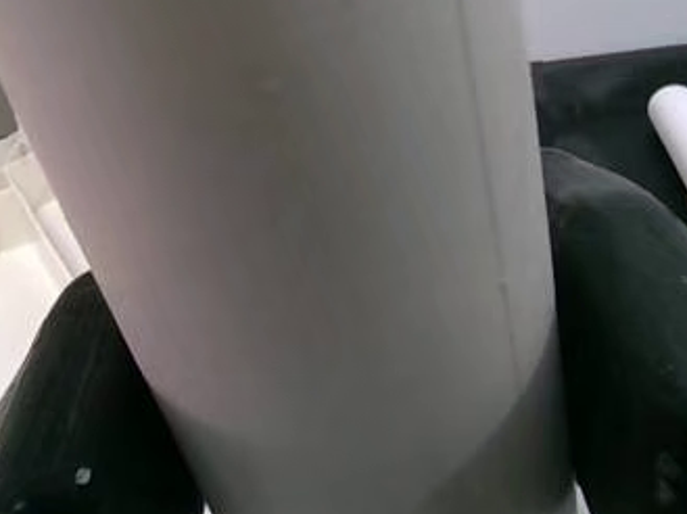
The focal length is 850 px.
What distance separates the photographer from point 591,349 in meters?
0.068

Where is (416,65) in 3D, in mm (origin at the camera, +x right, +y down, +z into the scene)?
(5, -12, 53)

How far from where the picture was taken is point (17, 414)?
64 mm

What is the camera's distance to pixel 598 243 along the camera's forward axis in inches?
2.77

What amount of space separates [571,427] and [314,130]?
3.9 centimetres

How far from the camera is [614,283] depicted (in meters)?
0.067

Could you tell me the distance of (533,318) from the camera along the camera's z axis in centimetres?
6.5

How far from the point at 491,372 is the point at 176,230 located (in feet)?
0.083

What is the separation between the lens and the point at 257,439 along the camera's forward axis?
6.4cm

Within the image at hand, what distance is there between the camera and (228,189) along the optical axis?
0.053 metres

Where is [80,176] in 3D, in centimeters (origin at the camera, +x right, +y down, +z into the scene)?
(-1.8, -0.5, 5.6)

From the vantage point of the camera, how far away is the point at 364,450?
64 millimetres

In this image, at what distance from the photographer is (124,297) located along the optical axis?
0.200 feet

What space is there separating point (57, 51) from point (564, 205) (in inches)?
1.75

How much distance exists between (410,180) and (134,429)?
30mm

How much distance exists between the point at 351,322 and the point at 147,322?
0.015 m

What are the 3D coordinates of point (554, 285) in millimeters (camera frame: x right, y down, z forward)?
(17, 2, 73)

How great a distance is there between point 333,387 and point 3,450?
0.081 ft
